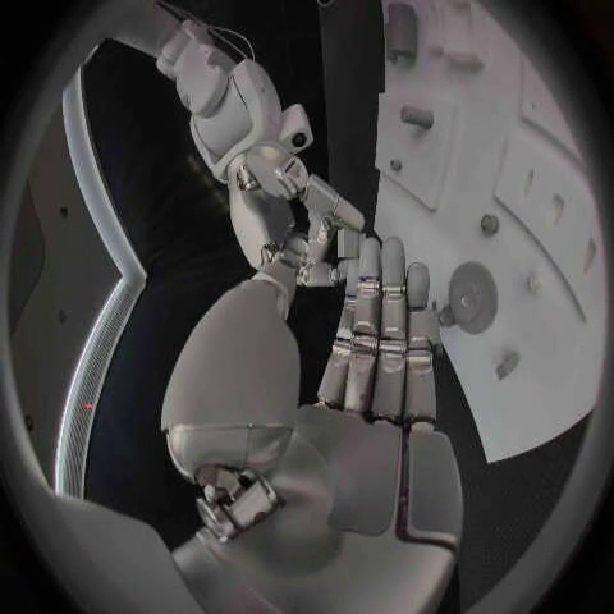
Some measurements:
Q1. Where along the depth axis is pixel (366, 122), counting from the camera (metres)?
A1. 0.261 metres, roughly.

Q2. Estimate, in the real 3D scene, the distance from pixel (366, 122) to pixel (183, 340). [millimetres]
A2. Somewhere around 1094 millimetres.

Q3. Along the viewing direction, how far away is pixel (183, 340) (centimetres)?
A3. The depth is 82.3 centimetres.

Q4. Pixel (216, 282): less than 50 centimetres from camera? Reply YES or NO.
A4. NO

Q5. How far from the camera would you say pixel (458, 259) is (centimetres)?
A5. Roughly 15.0 centimetres from the viewpoint.

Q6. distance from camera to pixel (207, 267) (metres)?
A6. The camera is 1.188 metres from pixel (207, 267).

